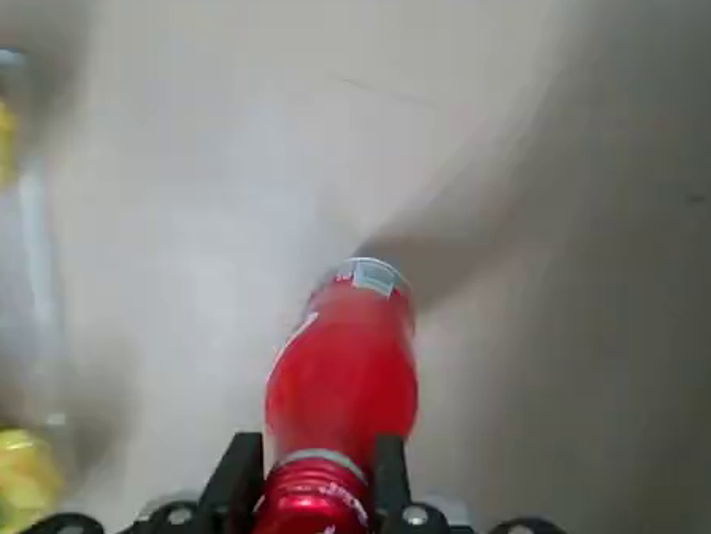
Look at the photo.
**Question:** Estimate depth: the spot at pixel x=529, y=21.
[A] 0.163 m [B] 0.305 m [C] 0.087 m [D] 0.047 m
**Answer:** B

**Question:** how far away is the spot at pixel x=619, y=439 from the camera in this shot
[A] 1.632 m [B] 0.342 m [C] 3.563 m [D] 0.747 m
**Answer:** B

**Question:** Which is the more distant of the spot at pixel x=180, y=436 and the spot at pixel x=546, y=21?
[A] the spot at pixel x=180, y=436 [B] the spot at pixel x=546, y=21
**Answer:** A

